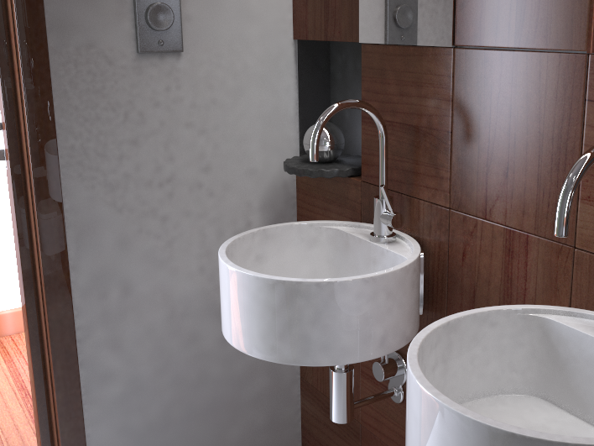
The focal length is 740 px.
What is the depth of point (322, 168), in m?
1.863
